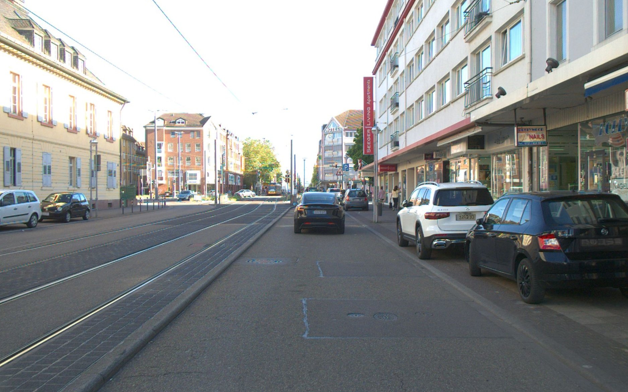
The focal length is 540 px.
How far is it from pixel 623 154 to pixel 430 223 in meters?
4.37

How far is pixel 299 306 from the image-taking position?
726cm

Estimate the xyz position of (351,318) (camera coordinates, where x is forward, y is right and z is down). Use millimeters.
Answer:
(6573, 458, 1415)

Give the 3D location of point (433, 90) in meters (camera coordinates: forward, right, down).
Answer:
(30.65, 6.80, -5.69)

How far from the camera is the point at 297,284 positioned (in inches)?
346

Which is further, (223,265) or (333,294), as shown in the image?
(223,265)

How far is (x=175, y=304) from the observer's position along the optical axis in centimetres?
689

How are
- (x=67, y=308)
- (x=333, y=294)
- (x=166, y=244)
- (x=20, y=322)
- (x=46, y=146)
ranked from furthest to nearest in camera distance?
(x=46, y=146)
(x=166, y=244)
(x=333, y=294)
(x=67, y=308)
(x=20, y=322)

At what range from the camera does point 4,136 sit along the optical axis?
95.8 feet

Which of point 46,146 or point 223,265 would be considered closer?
point 223,265

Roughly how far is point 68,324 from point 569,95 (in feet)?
35.6

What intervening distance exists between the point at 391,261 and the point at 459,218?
1.69 metres

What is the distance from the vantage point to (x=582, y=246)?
22.3 feet

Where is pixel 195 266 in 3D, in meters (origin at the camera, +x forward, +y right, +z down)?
(10.40, -2.26, 1.28)

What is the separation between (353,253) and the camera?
13122mm

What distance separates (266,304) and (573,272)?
13.0ft

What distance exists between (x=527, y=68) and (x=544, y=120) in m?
4.25

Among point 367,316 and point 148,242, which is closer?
point 367,316

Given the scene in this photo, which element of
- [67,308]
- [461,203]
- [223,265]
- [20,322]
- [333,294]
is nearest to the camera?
[20,322]

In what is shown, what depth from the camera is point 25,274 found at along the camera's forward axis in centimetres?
939

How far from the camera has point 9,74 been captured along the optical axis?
29.7m

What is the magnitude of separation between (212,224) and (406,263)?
13.4 metres

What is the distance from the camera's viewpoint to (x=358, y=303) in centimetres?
739
